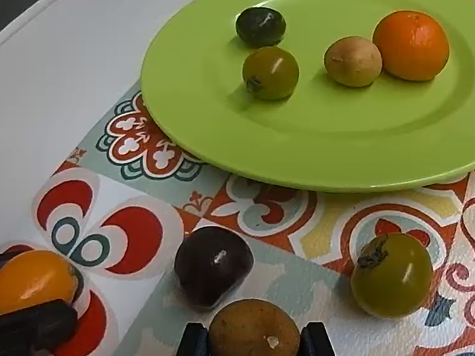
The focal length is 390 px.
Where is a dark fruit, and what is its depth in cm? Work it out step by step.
Location: (215, 262)
Opposite edges: (181, 288), (240, 236)
Span in pixels = sqrt((240 - 181)**2 + (288 - 236)**2) = 79 px
Actual span ~ 2.8 cm
Distance from the camera = focal length * actual span / span in pixels = 390 * 2.8 / 79 = 13.8 cm
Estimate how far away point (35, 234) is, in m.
0.177
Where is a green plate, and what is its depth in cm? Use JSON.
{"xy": [394, 133], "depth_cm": 16.0}
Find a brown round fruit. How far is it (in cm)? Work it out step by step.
Location: (253, 339)
Opposite edges: (209, 342), (299, 342)
Span in pixels = 299 - 209 = 90 px
Actual span ~ 2.6 cm
Distance from the camera = focal length * actual span / span in pixels = 390 * 2.6 / 90 = 11.3 cm
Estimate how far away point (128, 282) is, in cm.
15.4
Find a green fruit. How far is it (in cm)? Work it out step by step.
Location: (391, 279)
Opposite edges: (376, 315), (410, 235)
Span in pixels = sqrt((410 - 376)**2 + (315 - 235)**2) = 87 px
Actual span ~ 2.8 cm
Distance from the camera = focal length * actual span / span in pixels = 390 * 2.8 / 87 = 12.6 cm
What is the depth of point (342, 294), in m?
0.138
